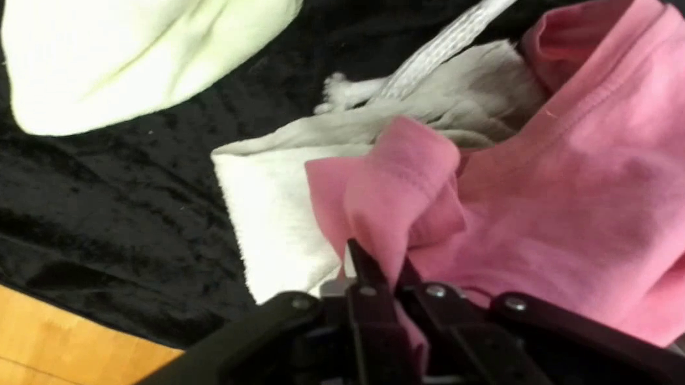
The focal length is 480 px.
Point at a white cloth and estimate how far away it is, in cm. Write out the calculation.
Pixel: (125, 37)
Edges: (4, 51), (256, 51)
Apparent span = 256 - 4 = 252 px
True span ≈ 13.2 cm
Distance = focal length × true span / apparent span = 480 × 13.2 / 252 = 25.1 cm
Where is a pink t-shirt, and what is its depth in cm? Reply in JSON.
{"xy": [496, 243], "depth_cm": 17.5}
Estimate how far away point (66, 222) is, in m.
0.318
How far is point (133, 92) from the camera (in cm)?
25.7
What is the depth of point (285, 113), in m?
0.279
